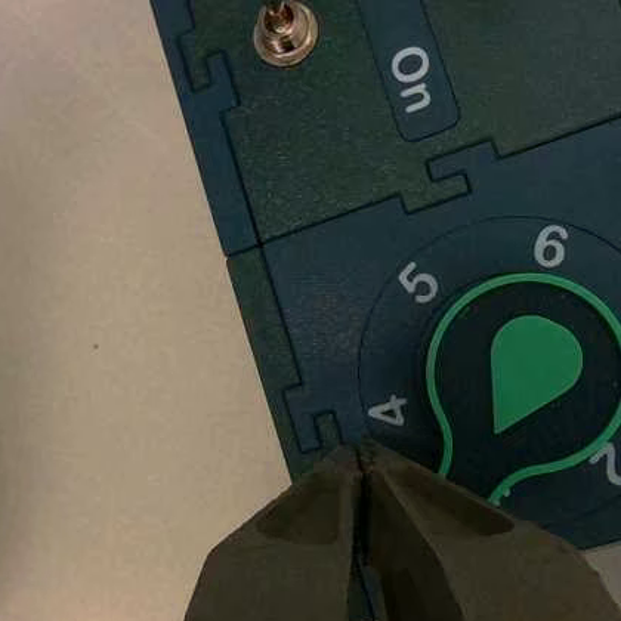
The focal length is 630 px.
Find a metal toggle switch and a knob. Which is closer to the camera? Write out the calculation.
Metal toggle switch: at (286, 30), depth ~ 15.7 cm
Knob: at (531, 377), depth ~ 12.7 cm
Compare the depths: 12.7 < 15.7
Answer: knob
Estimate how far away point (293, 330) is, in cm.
15.8
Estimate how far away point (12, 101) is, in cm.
27.4
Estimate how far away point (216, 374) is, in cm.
25.2
